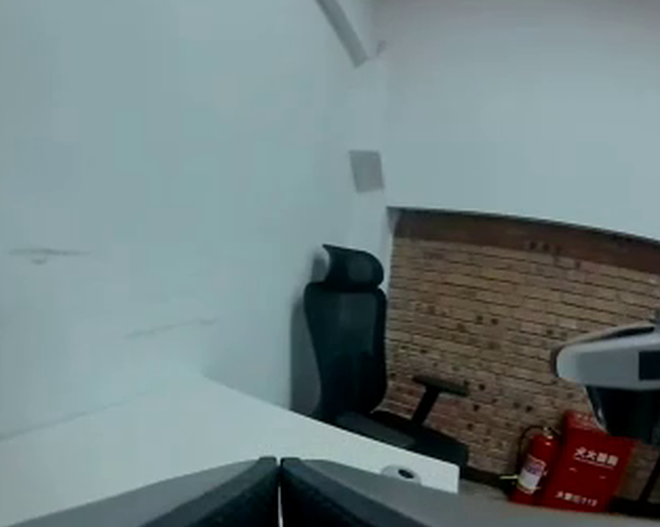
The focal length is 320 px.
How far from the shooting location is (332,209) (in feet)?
4.465

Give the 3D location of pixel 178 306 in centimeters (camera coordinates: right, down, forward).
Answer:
(-32.0, 8.8, 62.0)

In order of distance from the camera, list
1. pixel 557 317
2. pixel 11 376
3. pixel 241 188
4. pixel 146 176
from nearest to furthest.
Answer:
1. pixel 11 376
2. pixel 146 176
3. pixel 241 188
4. pixel 557 317

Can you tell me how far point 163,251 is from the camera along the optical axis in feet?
1.889

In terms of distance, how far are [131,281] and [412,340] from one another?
147.3 centimetres

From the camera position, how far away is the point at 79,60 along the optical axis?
369 mm

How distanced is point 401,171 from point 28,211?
1.525 meters

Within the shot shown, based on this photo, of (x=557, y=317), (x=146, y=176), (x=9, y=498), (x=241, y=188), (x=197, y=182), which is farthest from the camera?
(x=557, y=317)

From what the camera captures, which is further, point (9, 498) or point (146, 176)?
point (146, 176)

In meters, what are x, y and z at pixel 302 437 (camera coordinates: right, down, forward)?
(-0.042, 0.312, 0.519)

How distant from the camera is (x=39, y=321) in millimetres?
348

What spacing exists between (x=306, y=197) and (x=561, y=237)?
1266 mm

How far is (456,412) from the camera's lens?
1.563 metres

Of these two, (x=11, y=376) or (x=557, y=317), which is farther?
(x=557, y=317)

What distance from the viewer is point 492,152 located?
1.459m

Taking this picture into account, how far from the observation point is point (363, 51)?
1419 mm

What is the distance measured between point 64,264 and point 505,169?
5.473 feet

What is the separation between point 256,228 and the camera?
86.7cm

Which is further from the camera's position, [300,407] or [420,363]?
[420,363]

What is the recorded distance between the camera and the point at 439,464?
0.488 m

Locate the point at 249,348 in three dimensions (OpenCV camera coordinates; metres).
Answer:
(-0.231, 0.248, 0.882)

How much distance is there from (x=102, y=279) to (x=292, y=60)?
88.9 cm

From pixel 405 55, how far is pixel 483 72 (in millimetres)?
410
